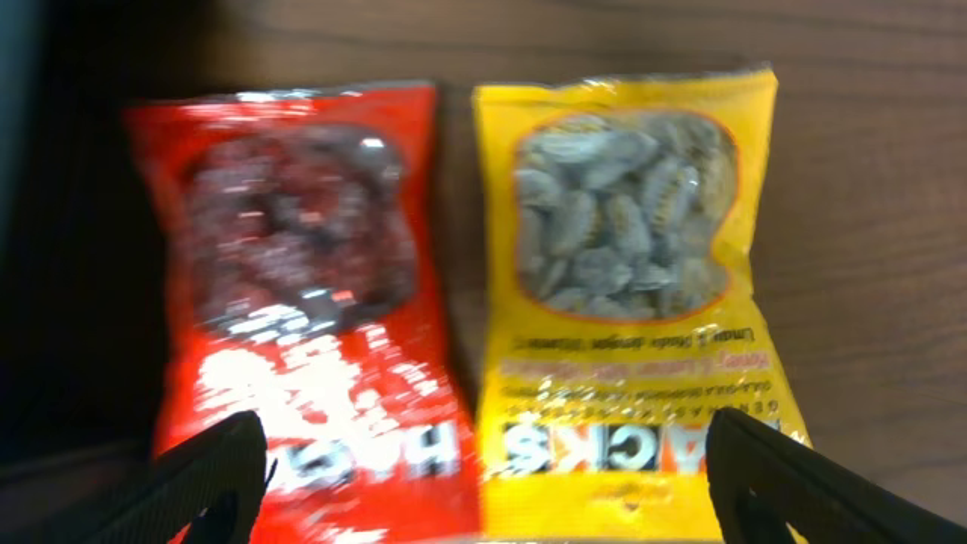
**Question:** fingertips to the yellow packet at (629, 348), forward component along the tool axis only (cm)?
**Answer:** around 6.2 centimeters

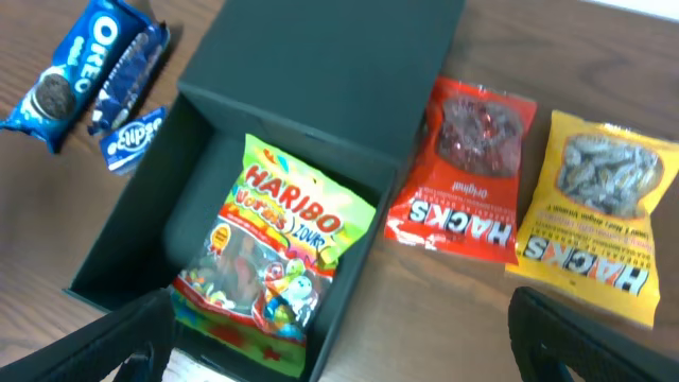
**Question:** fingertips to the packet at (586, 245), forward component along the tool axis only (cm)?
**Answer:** around 16.9 centimeters

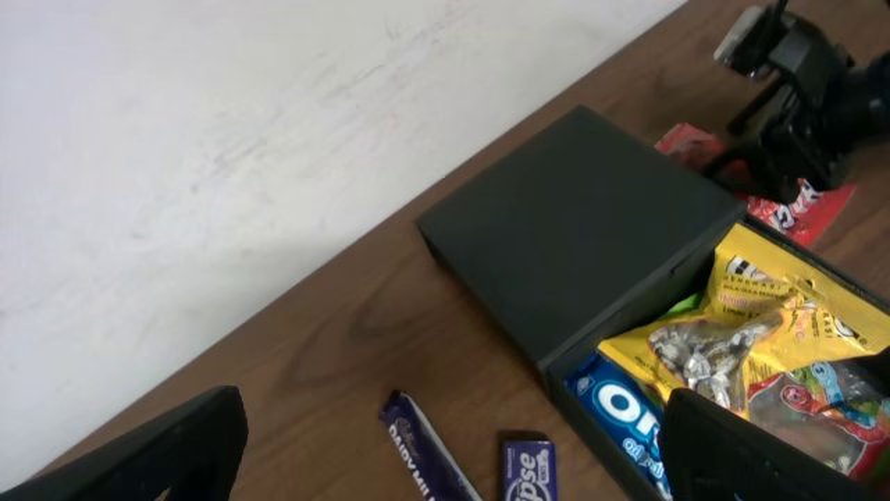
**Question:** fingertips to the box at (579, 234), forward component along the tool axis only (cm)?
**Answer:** around 26.1 centimeters

